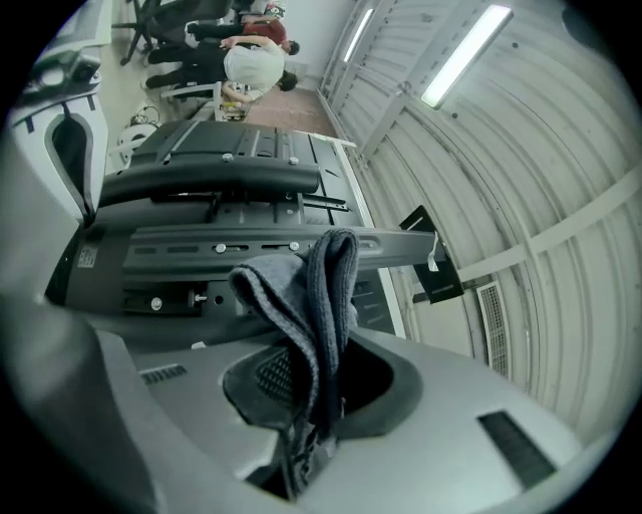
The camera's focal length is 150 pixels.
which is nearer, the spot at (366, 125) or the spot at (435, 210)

the spot at (435, 210)

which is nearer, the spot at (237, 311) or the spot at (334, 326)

the spot at (334, 326)

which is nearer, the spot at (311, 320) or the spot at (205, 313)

the spot at (311, 320)

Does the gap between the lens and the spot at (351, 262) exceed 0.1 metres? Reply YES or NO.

NO

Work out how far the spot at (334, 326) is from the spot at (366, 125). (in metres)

3.121 metres

